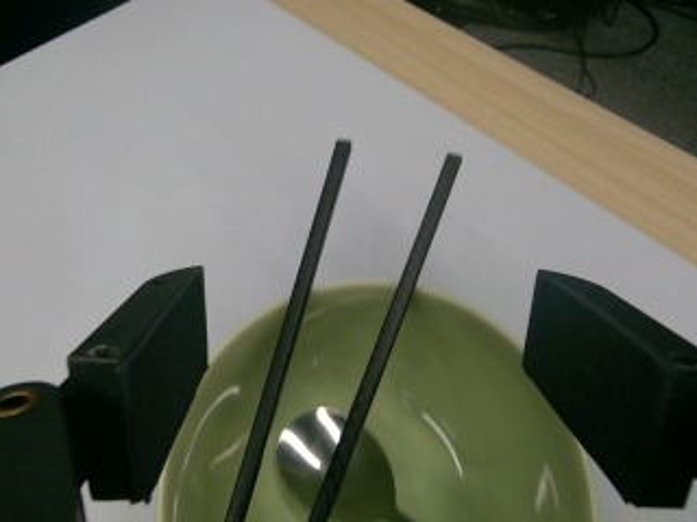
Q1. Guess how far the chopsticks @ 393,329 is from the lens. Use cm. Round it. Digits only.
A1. 17

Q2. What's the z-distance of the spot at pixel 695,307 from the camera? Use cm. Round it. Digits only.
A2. 24

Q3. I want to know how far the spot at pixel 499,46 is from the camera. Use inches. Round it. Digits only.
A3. 56

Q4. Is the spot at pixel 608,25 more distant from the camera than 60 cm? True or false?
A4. true

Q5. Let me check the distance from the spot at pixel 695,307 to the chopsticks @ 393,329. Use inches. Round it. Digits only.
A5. 7

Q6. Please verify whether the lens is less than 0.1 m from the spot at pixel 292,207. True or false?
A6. false

